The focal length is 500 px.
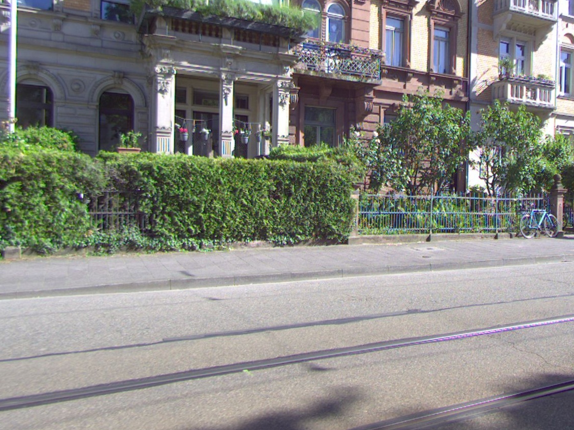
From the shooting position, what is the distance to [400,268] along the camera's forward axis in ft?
31.6

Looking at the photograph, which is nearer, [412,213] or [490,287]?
[490,287]

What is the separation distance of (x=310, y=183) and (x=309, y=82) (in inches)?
299

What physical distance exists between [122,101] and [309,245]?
35.4 feet

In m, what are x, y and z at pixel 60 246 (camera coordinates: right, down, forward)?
(-4.17, 0.55, 9.84)

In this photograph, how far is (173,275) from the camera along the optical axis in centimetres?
828

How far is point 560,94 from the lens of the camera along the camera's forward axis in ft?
75.4

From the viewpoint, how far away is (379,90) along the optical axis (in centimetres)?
1908

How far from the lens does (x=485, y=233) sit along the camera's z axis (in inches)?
545

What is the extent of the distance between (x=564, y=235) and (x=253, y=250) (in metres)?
9.95

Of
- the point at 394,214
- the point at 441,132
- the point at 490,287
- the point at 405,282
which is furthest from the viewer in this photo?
the point at 394,214

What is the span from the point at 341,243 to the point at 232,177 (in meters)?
3.00

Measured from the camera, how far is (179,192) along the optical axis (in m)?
10.6

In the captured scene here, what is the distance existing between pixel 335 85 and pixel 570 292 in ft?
42.2

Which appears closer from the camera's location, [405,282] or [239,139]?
[405,282]

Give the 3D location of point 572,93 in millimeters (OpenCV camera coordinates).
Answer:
(14158, -5789, 23261)

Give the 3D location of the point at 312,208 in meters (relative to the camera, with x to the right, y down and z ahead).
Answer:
(0.62, -0.15, 11.63)

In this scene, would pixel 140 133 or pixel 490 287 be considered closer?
pixel 490 287

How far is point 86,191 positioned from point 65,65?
22.5 ft

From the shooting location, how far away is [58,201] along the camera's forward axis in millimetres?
9856

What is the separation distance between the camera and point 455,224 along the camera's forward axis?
13.6 m

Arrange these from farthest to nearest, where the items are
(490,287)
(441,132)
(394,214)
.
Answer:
(394,214), (441,132), (490,287)

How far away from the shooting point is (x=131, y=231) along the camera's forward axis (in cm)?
1043
